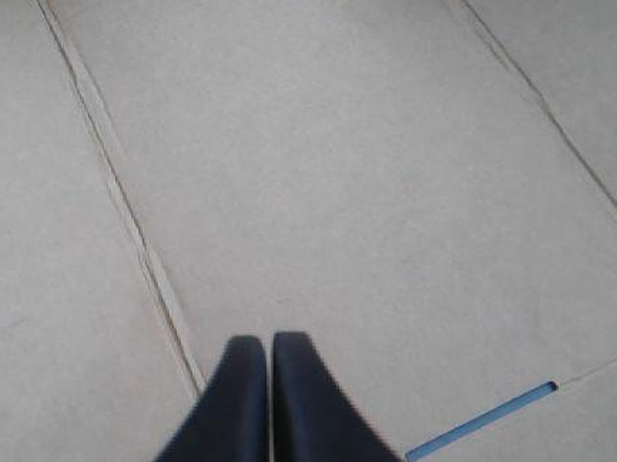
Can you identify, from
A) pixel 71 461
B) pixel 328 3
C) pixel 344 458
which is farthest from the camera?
pixel 328 3

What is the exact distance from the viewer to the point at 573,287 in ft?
0.910

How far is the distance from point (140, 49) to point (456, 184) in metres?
0.158

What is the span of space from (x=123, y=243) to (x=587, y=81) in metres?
0.209

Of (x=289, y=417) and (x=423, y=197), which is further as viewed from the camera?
(x=423, y=197)

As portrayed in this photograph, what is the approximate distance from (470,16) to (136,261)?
18.7cm

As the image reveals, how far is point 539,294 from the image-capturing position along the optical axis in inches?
10.89

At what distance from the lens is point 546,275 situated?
0.279 meters

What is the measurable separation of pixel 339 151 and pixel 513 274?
0.281ft

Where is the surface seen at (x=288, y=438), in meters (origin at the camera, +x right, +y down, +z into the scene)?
(-0.003, 0.025, 0.087)

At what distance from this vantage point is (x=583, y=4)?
0.326m

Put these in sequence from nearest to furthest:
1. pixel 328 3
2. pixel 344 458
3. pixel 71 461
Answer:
pixel 344 458, pixel 71 461, pixel 328 3

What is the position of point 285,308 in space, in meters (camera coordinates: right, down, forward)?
(-0.009, 0.030, 0.276)

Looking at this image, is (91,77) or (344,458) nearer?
(344,458)

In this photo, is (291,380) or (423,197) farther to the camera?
(423,197)

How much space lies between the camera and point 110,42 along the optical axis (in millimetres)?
328

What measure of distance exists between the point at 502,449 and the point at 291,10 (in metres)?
0.210

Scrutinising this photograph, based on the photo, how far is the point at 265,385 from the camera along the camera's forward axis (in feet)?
0.321

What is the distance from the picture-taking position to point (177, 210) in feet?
0.963

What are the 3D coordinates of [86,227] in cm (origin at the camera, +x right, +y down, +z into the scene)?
(-9.4, -0.1, 29.2)

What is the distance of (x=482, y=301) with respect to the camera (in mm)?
276

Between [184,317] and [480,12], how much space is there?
19.2 centimetres

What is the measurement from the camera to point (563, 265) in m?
0.281
